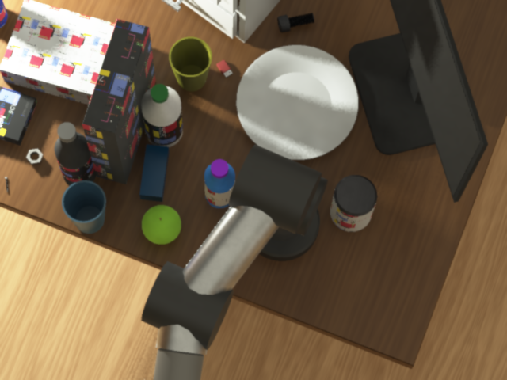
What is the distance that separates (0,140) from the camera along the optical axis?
2732 mm

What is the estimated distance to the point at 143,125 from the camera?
2.73 metres

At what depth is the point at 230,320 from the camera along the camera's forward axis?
331.2 cm

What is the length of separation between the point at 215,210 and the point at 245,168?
1.465ft

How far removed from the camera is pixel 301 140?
2734mm

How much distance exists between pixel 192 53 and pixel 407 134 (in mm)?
412

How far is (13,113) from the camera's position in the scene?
107.03 inches

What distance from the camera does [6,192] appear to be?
8.871ft

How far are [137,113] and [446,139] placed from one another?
20.83 inches

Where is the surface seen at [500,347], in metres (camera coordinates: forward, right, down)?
(3.305, 0.535, 0.342)

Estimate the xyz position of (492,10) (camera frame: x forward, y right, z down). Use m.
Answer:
(2.820, 0.442, -0.332)

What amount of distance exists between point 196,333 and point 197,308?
4.0 cm

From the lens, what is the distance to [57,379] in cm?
326.9

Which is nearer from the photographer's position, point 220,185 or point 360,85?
point 220,185

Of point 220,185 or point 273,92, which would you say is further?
point 273,92

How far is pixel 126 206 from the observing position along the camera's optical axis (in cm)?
270.0

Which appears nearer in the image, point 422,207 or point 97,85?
point 97,85
